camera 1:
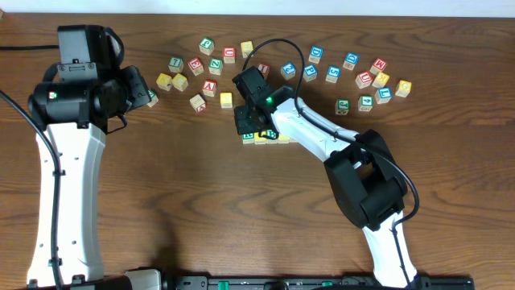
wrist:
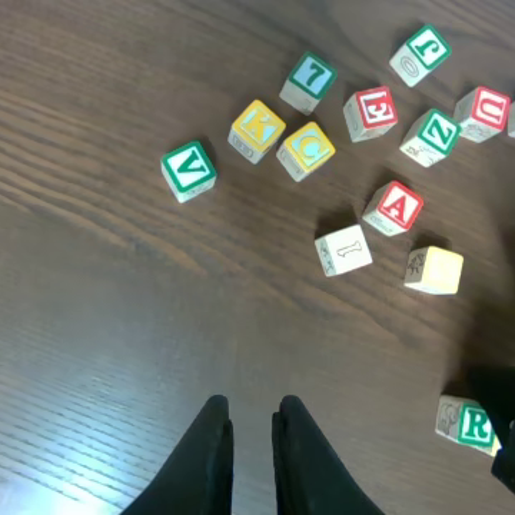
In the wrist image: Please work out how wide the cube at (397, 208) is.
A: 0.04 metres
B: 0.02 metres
A

